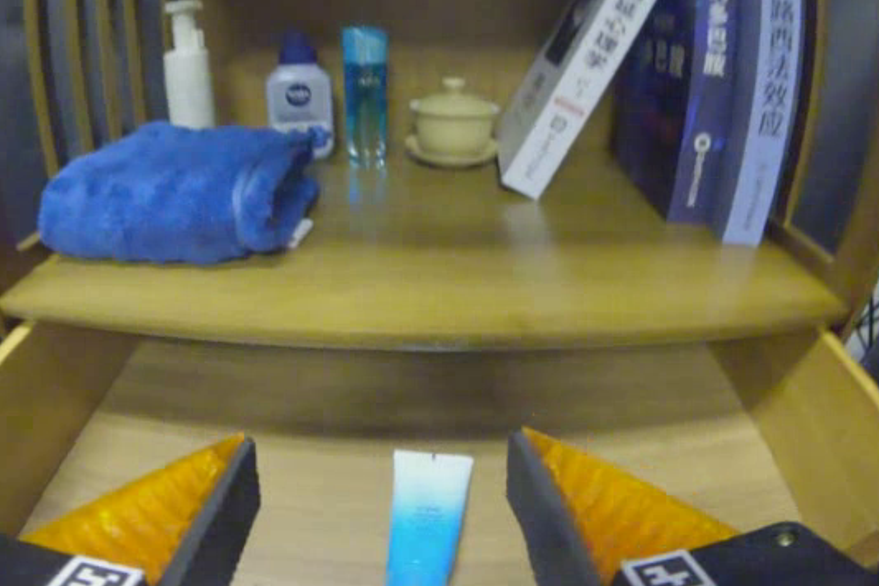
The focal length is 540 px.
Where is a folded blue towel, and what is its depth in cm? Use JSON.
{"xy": [178, 193], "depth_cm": 29.5}
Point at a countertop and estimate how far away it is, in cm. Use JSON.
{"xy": [444, 274], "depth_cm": 30.8}
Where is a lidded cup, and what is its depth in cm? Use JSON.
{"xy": [454, 119], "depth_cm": 44.9}
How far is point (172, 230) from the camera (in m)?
0.295
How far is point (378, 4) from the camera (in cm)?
49.9
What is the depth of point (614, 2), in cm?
33.5
